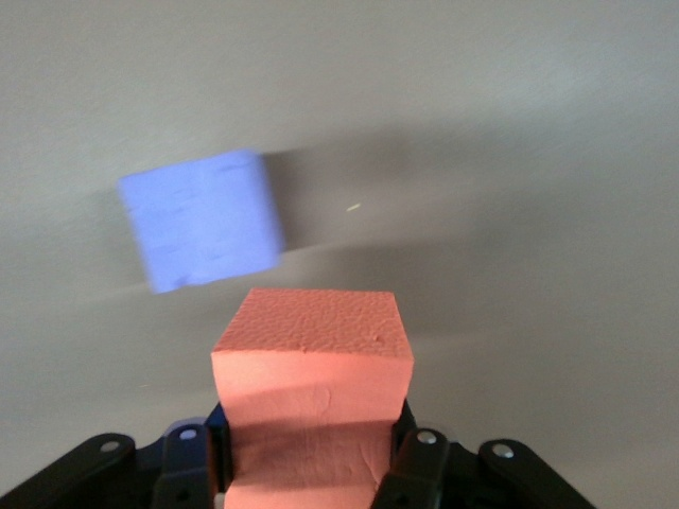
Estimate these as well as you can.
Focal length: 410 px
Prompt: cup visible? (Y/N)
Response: N.

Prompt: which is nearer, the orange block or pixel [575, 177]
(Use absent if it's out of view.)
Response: The orange block.

